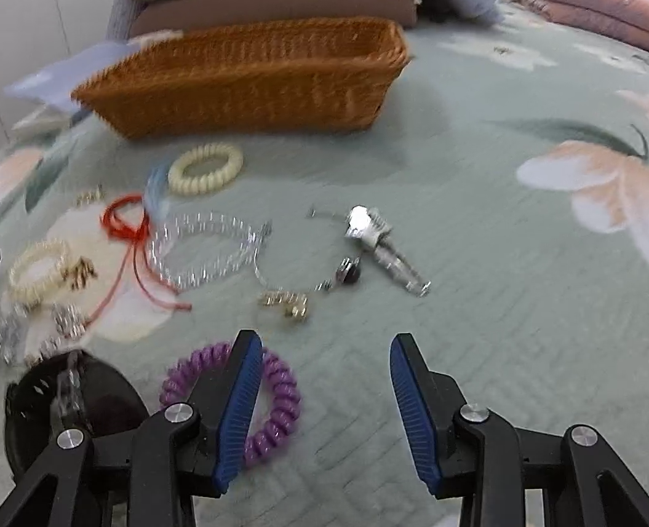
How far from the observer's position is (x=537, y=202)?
0.207 m

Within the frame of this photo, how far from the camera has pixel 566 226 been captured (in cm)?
19.1

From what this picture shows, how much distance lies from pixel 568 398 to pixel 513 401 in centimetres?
2.5

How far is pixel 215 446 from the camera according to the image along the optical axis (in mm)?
72

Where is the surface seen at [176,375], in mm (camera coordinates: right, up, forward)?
(-60, -46, 140)

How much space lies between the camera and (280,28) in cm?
35.5

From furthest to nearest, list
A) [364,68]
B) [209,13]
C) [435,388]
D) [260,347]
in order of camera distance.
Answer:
1. [209,13]
2. [364,68]
3. [260,347]
4. [435,388]

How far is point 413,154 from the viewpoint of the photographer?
253 millimetres

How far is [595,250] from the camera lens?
0.176 metres

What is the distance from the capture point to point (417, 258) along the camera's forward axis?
0.601 ft

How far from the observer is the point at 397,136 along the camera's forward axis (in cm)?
27.4

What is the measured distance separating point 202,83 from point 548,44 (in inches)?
27.61

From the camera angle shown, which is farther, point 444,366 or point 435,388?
point 444,366

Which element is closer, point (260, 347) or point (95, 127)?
point (260, 347)

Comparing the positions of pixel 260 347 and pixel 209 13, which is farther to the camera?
pixel 209 13

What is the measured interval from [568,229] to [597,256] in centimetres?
2.5

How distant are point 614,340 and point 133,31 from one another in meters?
0.939

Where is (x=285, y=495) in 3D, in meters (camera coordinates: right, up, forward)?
(-0.013, -0.080, 0.111)

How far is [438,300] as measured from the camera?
0.164m

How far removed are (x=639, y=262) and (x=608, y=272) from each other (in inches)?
1.21

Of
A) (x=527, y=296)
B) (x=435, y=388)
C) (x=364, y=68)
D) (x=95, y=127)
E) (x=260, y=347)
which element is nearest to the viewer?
(x=435, y=388)

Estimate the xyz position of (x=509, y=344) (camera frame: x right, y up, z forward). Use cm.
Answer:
(7.8, -3.5, 14.4)

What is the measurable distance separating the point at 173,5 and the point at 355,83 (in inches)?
25.64
